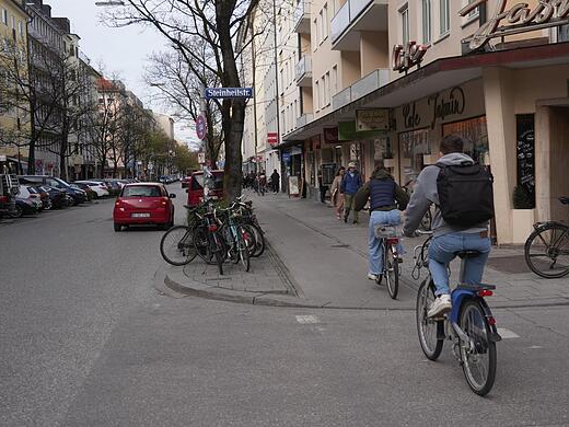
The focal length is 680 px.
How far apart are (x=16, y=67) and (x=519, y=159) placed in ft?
104

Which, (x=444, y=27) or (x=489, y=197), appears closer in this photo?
(x=489, y=197)

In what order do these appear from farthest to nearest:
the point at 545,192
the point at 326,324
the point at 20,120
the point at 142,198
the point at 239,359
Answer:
the point at 20,120, the point at 142,198, the point at 545,192, the point at 326,324, the point at 239,359

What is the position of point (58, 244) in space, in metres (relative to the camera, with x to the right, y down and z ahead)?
(-5.43, 0.75, 16.52)

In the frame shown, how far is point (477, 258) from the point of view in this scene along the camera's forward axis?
4934 mm

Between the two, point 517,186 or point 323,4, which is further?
point 323,4

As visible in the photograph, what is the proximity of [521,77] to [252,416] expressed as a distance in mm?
10152

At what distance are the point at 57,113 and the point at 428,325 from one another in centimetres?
4580

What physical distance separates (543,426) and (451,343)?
1.15 m

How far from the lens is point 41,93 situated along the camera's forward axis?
4553 cm

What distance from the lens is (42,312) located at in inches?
319

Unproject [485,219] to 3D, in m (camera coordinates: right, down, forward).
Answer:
(1.41, 0.04, 4.74)

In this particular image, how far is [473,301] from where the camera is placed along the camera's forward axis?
468cm

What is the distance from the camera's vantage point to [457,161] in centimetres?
483

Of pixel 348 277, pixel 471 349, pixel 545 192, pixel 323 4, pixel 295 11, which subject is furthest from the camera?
pixel 295 11

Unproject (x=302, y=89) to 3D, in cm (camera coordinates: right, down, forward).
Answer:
(111, -760, 4167)

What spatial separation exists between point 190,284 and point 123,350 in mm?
3482

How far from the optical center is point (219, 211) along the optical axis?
445 inches

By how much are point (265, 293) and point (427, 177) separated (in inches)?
163

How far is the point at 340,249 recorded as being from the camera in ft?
44.8

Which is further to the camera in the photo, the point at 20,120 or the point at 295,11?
the point at 20,120

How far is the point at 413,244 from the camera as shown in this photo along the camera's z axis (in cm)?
1373

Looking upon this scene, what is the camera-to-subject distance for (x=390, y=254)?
8.57 m
